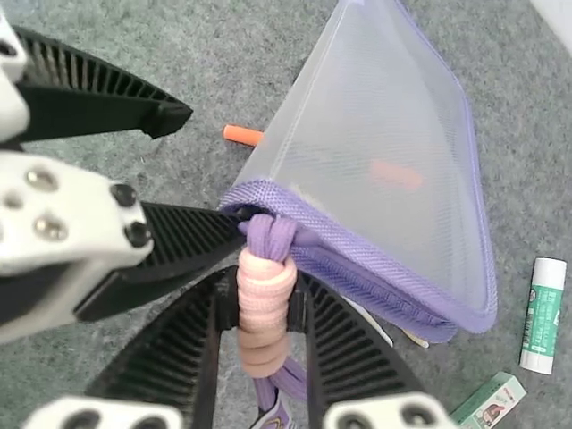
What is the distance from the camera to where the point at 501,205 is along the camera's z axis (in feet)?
1.028

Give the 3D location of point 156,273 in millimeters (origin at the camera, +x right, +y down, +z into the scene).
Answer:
(-31, 15, 100)

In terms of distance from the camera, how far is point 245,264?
0.124 metres

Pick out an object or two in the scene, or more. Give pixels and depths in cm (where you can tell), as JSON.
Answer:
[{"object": "small box", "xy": [491, 405], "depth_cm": 27.8}, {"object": "green glue stick", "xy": [544, 313], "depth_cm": 28.9}, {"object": "translucent pouch", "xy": [393, 134]}]

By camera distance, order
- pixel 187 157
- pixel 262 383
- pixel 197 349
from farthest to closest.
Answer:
pixel 187 157 > pixel 262 383 > pixel 197 349

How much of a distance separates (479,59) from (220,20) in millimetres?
206

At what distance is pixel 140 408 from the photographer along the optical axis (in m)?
0.073

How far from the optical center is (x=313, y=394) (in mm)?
86

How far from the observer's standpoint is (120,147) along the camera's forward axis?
27.0 centimetres

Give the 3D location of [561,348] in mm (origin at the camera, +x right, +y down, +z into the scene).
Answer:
(212, 104, 307)

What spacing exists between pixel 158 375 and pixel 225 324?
37mm

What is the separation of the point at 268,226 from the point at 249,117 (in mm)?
181

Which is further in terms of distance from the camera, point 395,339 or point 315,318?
point 395,339

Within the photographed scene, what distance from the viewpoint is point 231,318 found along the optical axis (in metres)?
0.123

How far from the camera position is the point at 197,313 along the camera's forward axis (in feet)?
0.349

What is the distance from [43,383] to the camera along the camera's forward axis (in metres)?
0.244

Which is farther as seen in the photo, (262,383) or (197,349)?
(262,383)

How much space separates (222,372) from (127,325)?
0.067 meters
